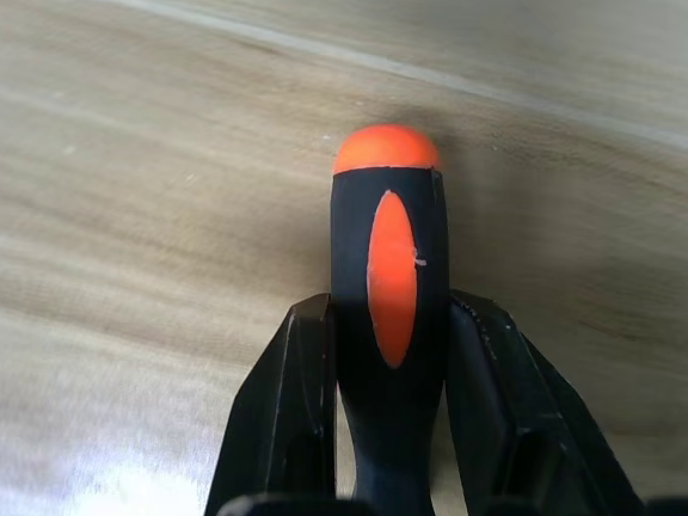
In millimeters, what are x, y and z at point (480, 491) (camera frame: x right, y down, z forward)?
(22, 37, 74)

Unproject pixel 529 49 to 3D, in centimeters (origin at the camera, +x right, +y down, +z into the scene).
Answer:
(4.8, -5.4, 12.1)

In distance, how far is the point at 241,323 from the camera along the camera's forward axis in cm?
11.6

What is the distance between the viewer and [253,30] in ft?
0.398

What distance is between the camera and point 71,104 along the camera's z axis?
0.120 meters

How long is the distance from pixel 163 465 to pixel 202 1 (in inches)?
4.58

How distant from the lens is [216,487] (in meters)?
0.061

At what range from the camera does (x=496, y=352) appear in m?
0.077

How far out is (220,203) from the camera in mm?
119

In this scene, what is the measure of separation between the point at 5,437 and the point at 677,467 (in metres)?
0.165

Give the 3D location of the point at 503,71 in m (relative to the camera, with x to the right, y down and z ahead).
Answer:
(0.041, -0.048, 0.121)

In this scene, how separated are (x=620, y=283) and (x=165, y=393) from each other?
117 mm

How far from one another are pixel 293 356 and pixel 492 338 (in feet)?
0.111

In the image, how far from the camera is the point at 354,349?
0.310ft

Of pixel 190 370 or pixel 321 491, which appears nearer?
pixel 321 491

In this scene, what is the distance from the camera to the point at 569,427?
67 millimetres

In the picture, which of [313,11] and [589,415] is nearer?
[589,415]

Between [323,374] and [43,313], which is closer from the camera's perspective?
[323,374]

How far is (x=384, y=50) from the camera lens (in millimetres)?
121

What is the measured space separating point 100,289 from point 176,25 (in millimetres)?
70
